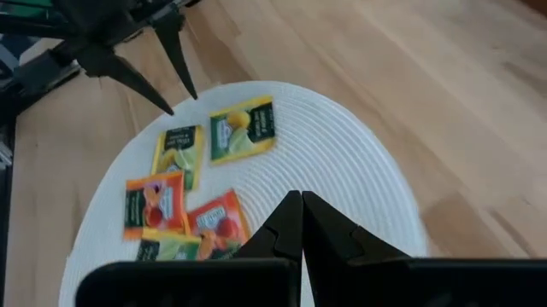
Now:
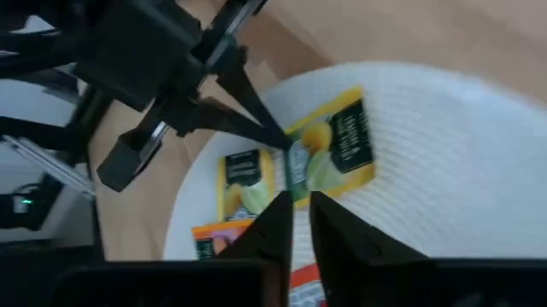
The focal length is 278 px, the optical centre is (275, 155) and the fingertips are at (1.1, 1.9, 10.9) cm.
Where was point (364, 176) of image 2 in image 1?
[267, 145]
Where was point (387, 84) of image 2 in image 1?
[288, 96]
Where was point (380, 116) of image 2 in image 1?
[282, 113]
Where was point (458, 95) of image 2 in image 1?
[324, 107]
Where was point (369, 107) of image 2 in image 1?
[276, 107]
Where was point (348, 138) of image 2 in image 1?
[260, 122]
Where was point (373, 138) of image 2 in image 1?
[277, 124]
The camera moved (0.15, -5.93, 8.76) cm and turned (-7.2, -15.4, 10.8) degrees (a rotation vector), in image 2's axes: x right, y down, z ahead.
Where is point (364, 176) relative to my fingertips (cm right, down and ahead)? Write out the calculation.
In image 1: (267, 145)
Lens distortion: small
Corrected for the turn = (267, 145) rotated by (7.2, 15.4, -10.8) degrees = (338, 103)
Disparity in y = 103 − 176 = -73 px
Pixels from centre = 103 − 155 = -52 px
Depth = (focal length × move down − pixels from centre × move ahead) / disparity = (278 × (-5.93) − (-52) × 8.76) / (-73) = (-1648.54 − (-455.52)) / (-73) = -1193.02 / (-73) = 16.3 cm
Right of the camera = (x − centre x) × depth / focal length = (364 − 275) × 16.3 / 278 = 5.2 cm
Down from the camera = (y − centre y) × depth / focal length = (176 − 155) × 16.3 / 278 = 1.2 cm
From the fingertips = (right, down, depth) − fingertips = (5.2, 1.2, 16.3) − (1.1, 1.9, 10.9) = (4.1, -0.7, 5.4) cm
Between the fingers? no
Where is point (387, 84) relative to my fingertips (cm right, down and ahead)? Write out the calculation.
In image 1: (288, 96)
Lens distortion: small
Corrected for the turn = (288, 96) rotated by (7.2, 15.4, -10.8) degrees = (351, 46)
Disparity in y = 46 − 84 = -38 px
Pixels from centre = 46 − 155 = -109 px
Depth = (focal length × move down − pixels from centre × move ahead) / disparity = (278 × (-5.93) − (-109) × 8.76) / (-38) = (-1648.54 − (-954.84)) / (-38) = -693.7 / (-38) = 18.3 cm
Right of the camera = (x − centre x) × depth / focal length = (387 − 275) × 18.3 / 278 = 7.4 cm
Down from the camera = (y − centre y) × depth / focal length = (84 − 155) × 18.3 / 278 = -4.7 cm
From the fingertips = (right, down, depth) − fingertips = (7.4, -4.7, 18.3) − (1.1, 1.9, 10.9) = (6.3, -6.6, 7.4) cm
Between the fingers? no
